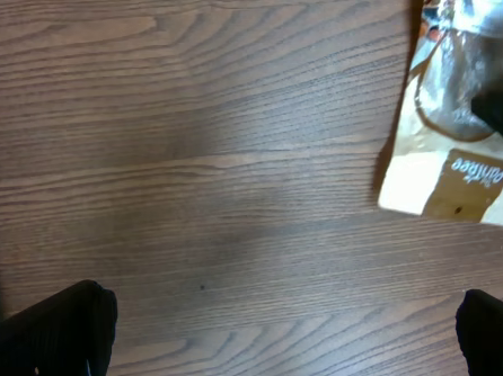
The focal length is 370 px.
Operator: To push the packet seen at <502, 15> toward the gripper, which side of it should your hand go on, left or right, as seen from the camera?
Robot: right
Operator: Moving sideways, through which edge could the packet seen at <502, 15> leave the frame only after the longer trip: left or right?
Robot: left
